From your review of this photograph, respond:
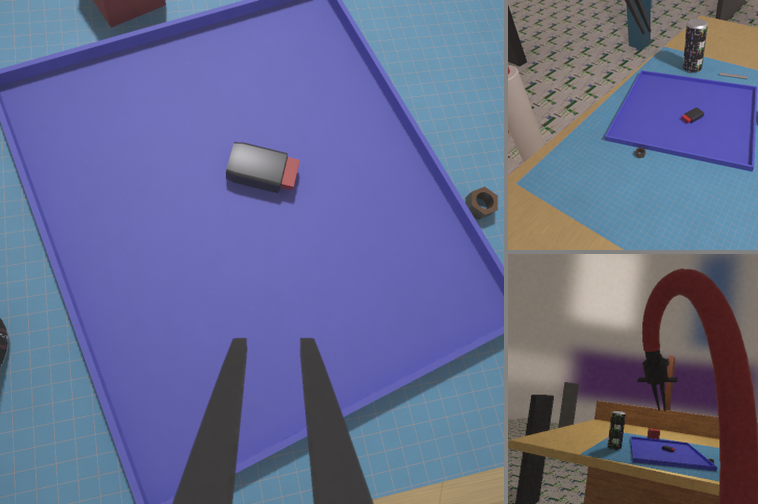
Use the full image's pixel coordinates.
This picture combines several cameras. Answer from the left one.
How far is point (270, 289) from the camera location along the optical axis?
31.5cm

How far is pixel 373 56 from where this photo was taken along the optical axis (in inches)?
14.35

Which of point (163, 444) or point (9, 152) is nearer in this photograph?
point (163, 444)

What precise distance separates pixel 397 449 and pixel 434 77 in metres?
0.278

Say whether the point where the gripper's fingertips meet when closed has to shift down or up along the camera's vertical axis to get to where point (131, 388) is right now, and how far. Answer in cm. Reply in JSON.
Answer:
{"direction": "down", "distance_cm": 5.3}

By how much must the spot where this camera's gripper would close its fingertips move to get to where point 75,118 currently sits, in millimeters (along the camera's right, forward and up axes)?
(-128, 204, 120)

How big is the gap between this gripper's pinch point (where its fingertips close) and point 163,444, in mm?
173

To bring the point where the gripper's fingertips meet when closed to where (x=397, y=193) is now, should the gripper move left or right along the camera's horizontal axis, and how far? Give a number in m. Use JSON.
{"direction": "right", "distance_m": 0.097}

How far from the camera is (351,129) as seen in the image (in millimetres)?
356

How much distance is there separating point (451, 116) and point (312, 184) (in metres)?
0.129

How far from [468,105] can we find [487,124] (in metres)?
0.021

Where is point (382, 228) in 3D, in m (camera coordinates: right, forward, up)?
(0.090, 0.332, 0.016)

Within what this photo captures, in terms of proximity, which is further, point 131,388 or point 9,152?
point 9,152

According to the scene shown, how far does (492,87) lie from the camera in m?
0.378

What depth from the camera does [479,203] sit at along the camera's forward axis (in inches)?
13.59

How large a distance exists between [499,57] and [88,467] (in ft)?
1.380

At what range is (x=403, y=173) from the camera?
0.346 m

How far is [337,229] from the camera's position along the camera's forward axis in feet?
1.084

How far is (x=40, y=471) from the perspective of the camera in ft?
0.918

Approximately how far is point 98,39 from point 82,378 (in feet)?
0.810

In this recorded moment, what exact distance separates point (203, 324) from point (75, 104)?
0.182 m

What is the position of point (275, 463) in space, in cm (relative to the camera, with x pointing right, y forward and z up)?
(1.4, 28.6, -12.4)

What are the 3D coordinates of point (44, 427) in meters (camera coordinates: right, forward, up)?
(-0.118, 0.287, -0.100)

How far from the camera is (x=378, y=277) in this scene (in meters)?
0.321
